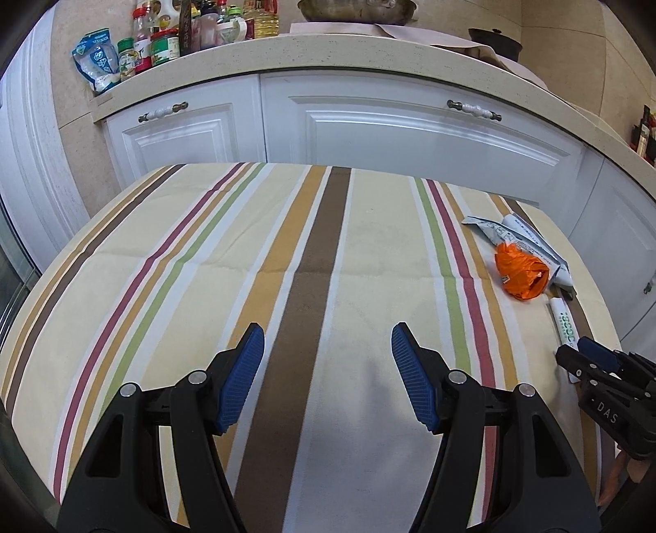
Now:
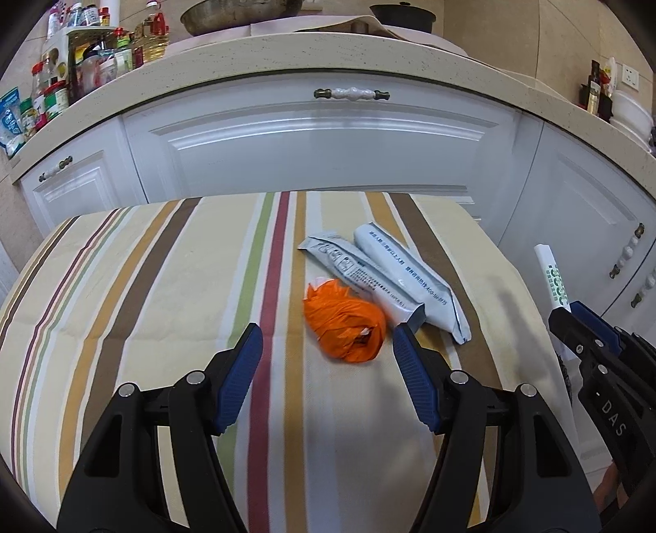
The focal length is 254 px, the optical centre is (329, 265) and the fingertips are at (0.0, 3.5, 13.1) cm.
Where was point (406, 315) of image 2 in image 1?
[552, 272]
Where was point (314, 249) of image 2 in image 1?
[481, 225]
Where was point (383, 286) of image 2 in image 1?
[538, 252]
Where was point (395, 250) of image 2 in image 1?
[532, 234]
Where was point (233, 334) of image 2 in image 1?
[444, 275]
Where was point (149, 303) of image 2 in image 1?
[344, 246]
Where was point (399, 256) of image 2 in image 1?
[535, 239]
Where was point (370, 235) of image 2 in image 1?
[515, 222]
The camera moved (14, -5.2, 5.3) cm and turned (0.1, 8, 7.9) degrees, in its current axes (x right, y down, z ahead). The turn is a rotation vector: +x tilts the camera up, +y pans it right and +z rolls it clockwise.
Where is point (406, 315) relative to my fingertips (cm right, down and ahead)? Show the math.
Same point in image 1: (552, 272)
Lens distortion: too large to triangulate
Depth by eye: about 14.5 cm
Right of the camera: about 4.6 cm
Down from the camera: about 3.0 cm
From the fingertips = (right, down, depth) - fingertips = (4.6, 3.0, 14.5) - (0.0, 3.5, 13.1) = (4.6, -0.5, 1.4) cm
Between the fingers? maybe
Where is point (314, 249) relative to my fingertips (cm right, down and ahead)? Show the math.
Same point in image 1: (481, 225)
Lens distortion: too large to triangulate
Depth by eye: about 21.2 cm
Right of the camera = (x - centre x) * depth / focal length = (314 - 329) * 21.2 / 254 = -1.3 cm
Down from the camera = (y - centre y) * depth / focal length = (249 - 265) * 21.2 / 254 = -1.3 cm
From the fingertips = (right, down, depth) - fingertips = (-1.3, -1.3, 21.2) - (0.0, 3.5, 13.1) = (-1.3, -4.8, 8.1) cm
Between the fingers? no
